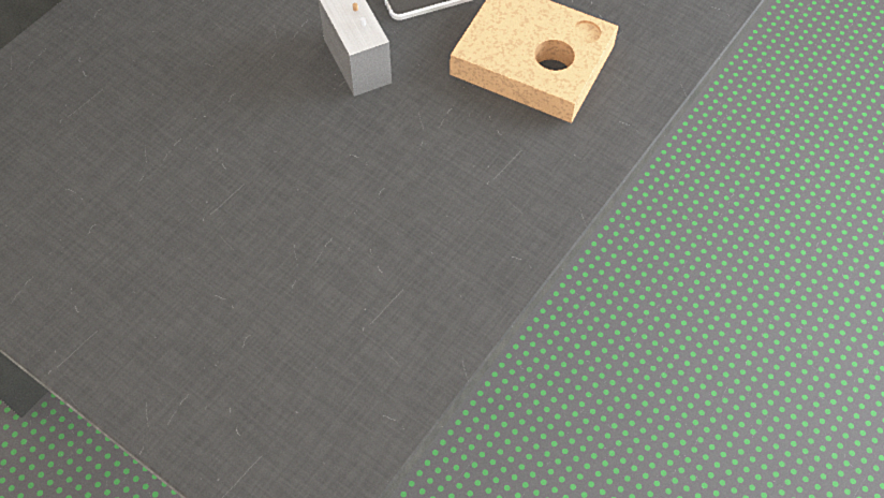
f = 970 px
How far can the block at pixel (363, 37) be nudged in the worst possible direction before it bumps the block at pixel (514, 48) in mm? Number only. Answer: 62
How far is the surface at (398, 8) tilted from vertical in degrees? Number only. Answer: 89
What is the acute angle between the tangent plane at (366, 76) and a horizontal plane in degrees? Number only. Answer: 90
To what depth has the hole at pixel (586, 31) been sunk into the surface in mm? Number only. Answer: 4
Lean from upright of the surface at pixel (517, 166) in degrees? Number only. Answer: 90
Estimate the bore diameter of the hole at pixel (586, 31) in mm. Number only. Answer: 31
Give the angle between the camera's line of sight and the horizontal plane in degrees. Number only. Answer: 60
